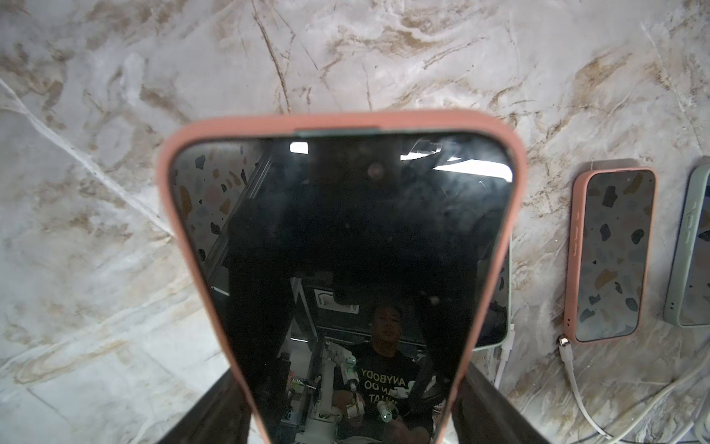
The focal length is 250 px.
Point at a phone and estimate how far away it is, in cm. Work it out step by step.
Location: (612, 195)
Endpoints: (602, 339), (615, 169)
Span in the image = √((615 − 602)² + (339 − 169)²) = 170 px
Real span ≈ 14.6 cm
Distance = focal length × real span / span in the image = 250 × 14.6 / 170 = 21.5 cm
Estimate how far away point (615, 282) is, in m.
0.226
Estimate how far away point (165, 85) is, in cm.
16.6
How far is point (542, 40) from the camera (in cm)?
19.9
